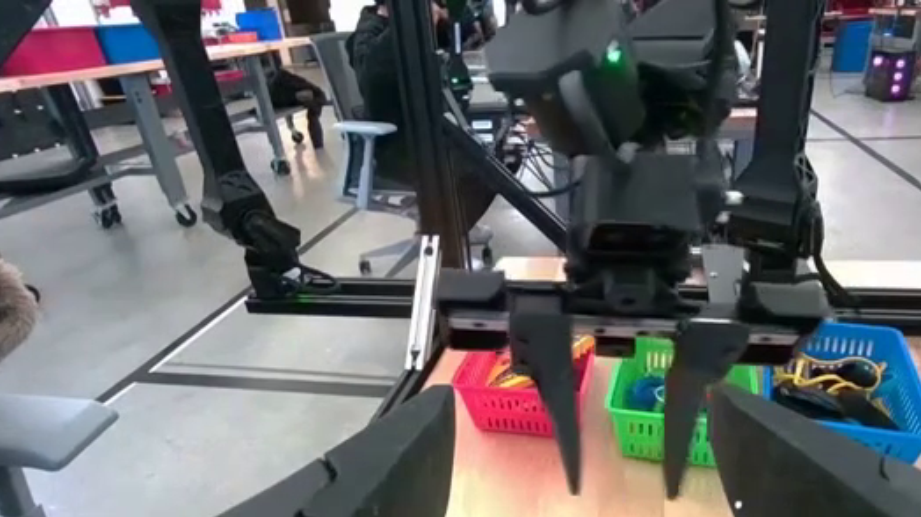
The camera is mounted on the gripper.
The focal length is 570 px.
**how much further does the gripper need to advance to be level with the red basket at (500, 391)**
12.9 inches more.

**In this picture, the red basket at (500, 391) is left of the gripper or right?**
It's left for the red basket at (500, 391).

